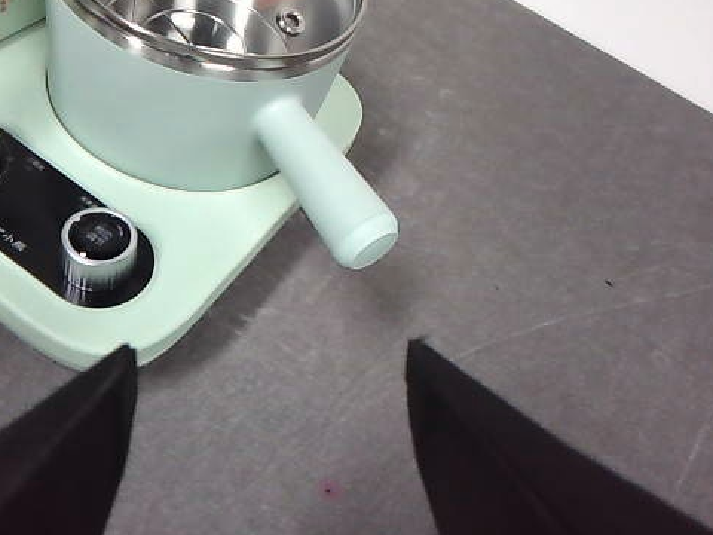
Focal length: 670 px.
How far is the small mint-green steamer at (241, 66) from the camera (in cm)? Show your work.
Real size: about 15.3 cm
Edges: (50, 93), (346, 52)
Apparent size = sqrt((346 - 50)^2 + (93 - 52)^2) = 299 px
Depth = focal length * real size / apparent size = 670 * 15.3 / 299 = 34.3 cm
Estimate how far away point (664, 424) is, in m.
0.402
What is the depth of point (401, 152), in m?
0.495
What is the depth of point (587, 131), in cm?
57.0
